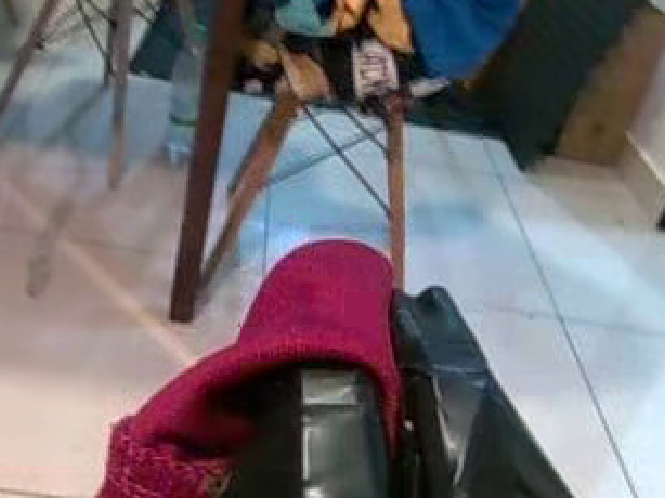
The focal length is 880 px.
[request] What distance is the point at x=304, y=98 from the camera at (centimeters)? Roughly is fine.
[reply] The estimated depth of the point at x=304, y=98 from the camera is 124 centimeters.
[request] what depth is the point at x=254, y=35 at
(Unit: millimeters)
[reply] The z-distance from the camera to the point at x=254, y=35 is 1215 millimeters.
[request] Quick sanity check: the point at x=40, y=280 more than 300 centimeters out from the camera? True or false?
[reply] False
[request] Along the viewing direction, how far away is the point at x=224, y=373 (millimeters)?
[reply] The distance between the lens and the point at x=224, y=373 is 79 millimeters.
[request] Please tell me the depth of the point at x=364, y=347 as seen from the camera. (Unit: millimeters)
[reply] The z-distance from the camera to the point at x=364, y=347 is 78 millimeters.
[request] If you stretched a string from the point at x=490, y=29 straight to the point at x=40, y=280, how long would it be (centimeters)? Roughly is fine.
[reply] As the crow flies, the point at x=490, y=29 to the point at x=40, y=280 is 78 centimeters.
